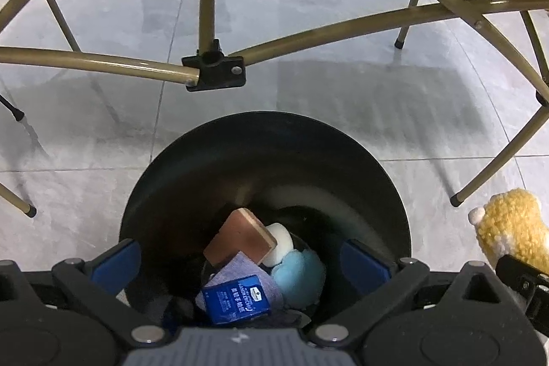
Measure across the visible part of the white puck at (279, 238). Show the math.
True size ≈ 5.8 cm
Endpoints: (277, 264), (281, 224)
Size in the image = √((281 − 277)² + (264 − 224)²) = 40 px
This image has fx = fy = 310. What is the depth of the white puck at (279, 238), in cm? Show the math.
Distance from the camera = focal length × true size / size in the image = 310 × 5.8 / 40 = 45.0 cm
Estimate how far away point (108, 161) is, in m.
0.572
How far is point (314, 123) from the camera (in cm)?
26.0
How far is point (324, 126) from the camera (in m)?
0.257
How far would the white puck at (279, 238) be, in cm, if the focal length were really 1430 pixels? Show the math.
Distance from the camera = focal length × true size / size in the image = 1430 × 5.8 / 40 = 207.3 cm
